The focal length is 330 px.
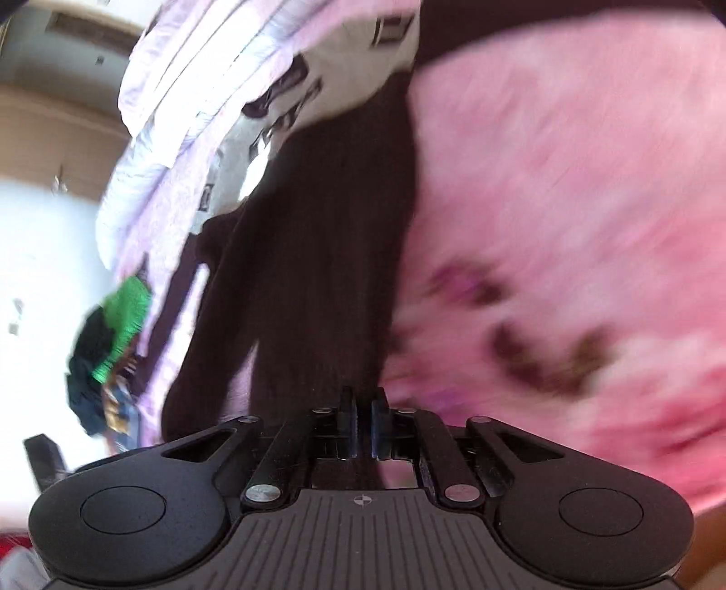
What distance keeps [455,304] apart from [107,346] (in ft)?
2.551

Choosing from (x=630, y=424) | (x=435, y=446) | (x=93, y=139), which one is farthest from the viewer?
(x=93, y=139)

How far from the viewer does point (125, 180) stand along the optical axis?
0.765 m

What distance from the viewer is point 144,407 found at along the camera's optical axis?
556 millimetres

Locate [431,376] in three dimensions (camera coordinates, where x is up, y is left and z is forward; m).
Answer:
(-0.034, -0.043, 0.183)

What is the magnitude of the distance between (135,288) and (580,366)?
840 millimetres

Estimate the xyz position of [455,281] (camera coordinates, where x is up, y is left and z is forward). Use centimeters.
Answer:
(2.0, -6.1, 19.6)

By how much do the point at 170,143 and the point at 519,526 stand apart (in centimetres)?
91.8

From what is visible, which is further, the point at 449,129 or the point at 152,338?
the point at 152,338

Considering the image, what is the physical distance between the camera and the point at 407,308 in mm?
195

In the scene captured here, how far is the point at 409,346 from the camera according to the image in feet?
0.633

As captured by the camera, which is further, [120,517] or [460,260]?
[460,260]

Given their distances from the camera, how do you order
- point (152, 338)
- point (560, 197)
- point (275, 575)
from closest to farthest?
point (275, 575) < point (560, 197) < point (152, 338)

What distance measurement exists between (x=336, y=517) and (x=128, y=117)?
0.932 m

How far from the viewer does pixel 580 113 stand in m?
0.154

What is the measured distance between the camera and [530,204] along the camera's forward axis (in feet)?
0.572

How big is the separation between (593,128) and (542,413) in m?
0.176

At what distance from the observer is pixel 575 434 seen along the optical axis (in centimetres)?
13.5

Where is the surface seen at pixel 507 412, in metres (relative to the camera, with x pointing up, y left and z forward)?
(-0.052, -0.081, 0.160)

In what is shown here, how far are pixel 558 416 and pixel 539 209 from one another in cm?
11.6

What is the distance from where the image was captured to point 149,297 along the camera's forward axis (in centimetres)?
65.1

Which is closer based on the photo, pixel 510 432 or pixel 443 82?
pixel 510 432

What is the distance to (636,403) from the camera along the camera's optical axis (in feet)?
0.387
